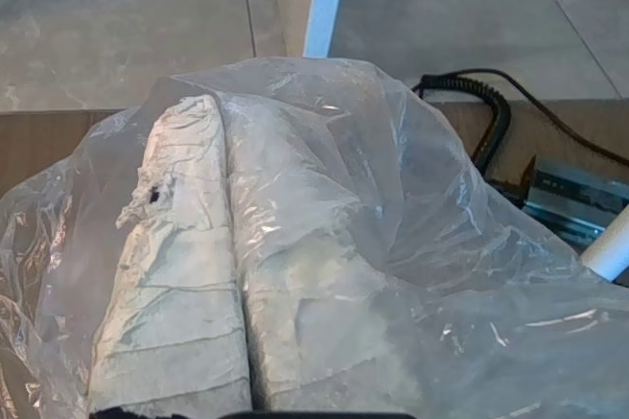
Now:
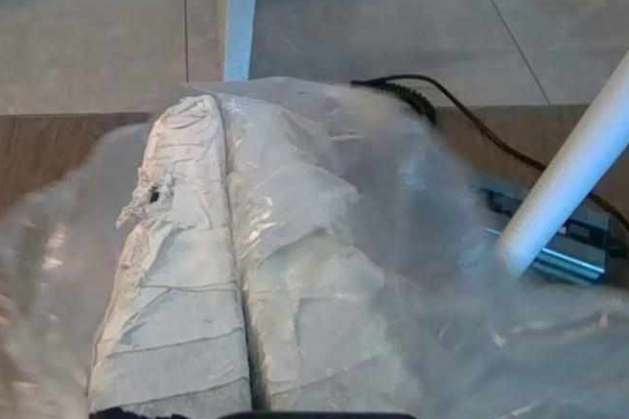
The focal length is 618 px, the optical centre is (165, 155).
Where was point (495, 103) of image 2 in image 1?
[565, 96]
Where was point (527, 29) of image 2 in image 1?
[590, 23]
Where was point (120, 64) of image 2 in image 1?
[188, 59]
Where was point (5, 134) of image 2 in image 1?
[80, 129]
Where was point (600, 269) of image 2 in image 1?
out of view
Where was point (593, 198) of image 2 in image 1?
out of view
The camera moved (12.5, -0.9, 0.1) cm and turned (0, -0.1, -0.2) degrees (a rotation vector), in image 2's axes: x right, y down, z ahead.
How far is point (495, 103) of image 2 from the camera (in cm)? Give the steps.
Match in image 1: (565, 96)
Lens distortion: too large to triangulate
Estimated depth: about 103.8 cm
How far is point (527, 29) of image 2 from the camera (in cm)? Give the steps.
Match in image 1: (590, 23)
Lens distortion: too large to triangulate
Estimated depth: about 115.7 cm
